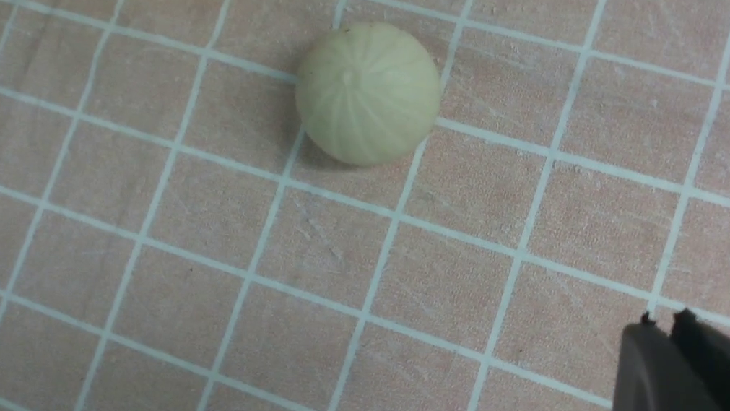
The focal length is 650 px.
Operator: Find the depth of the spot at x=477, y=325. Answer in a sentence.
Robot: The spot at x=477, y=325 has a depth from the camera of 240 millimetres.
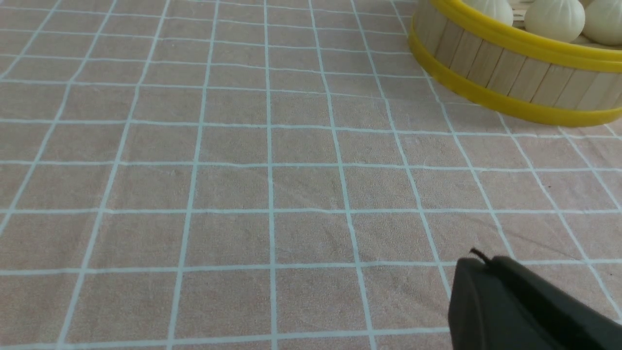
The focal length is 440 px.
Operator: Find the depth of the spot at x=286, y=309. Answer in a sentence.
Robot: The spot at x=286, y=309 has a depth from the camera of 228 millimetres.
